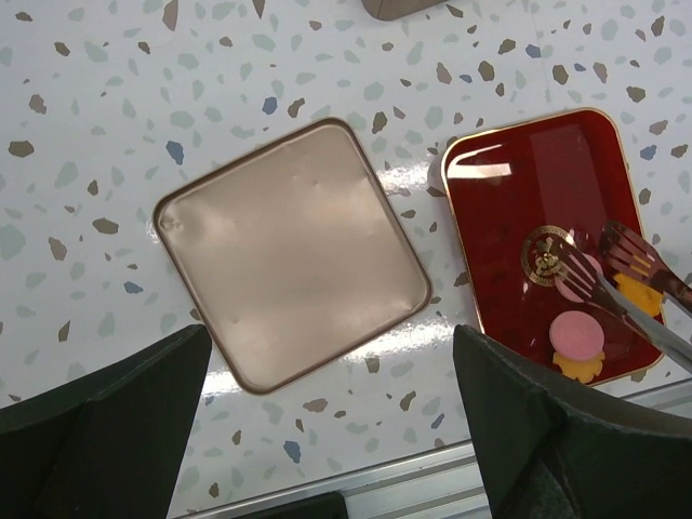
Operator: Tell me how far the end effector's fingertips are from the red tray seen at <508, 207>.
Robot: The fingertips are 28.4 cm from the red tray seen at <508, 207>.
